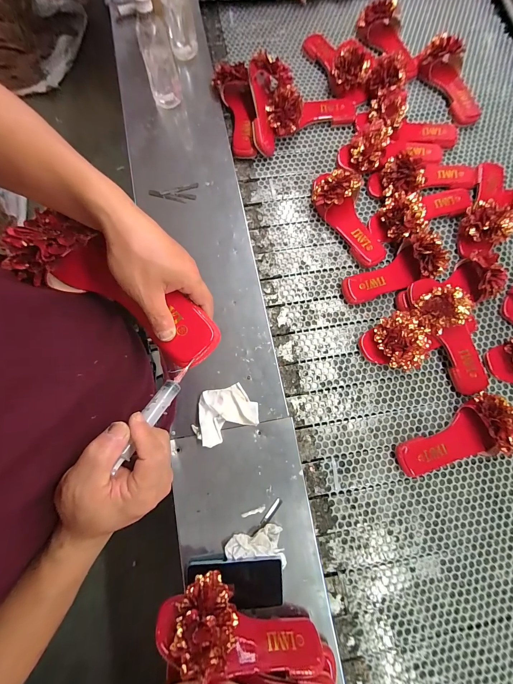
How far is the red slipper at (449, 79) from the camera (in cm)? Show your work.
Opposite edges: (437, 34), (460, 125)
Physical size across the line of sight ~ 24.1 cm
Size in the image = sqrt((460 - 437)**2 + (125 - 34)**2) = 94 px
Focal length ~ 270 px
Depth = focal length * physical size / size in the image = 270 * 24.1 / 94 = 69.2 cm
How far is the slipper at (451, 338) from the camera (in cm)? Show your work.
Opposite edges: (422, 279), (481, 391)
Physical size across the line of sight ~ 26.2 cm
Size in the image = sqrt((481 - 422)**2 + (391 - 279)**2) = 127 px
Depth = focal length * physical size / size in the image = 270 * 26.2 / 127 = 55.7 cm
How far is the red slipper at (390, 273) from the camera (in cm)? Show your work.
Opposite edges: (344, 298), (418, 259)
Physical size across the line of sight ~ 18.1 cm
Size in the image = sqrt((418 - 344)**2 + (298 - 259)**2) = 84 px
Depth = focal length * physical size / size in the image = 270 * 18.1 / 84 = 58.2 cm
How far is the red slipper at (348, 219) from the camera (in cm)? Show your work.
Opposite edges: (325, 173), (367, 267)
Physical size across the line of sight ~ 23.5 cm
Size in the image = sqrt((367 - 325)**2 + (267 - 173)**2) = 103 px
Depth = focal length * physical size / size in the image = 270 * 23.5 / 103 = 61.6 cm
